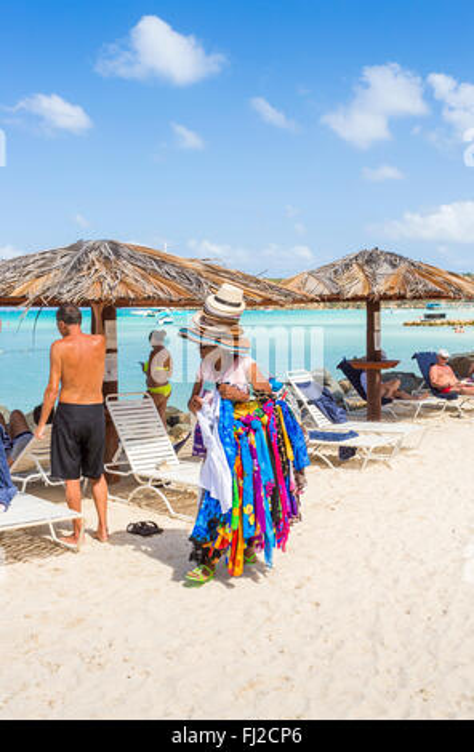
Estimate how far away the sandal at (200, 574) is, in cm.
421.5
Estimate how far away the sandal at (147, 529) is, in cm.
523.4
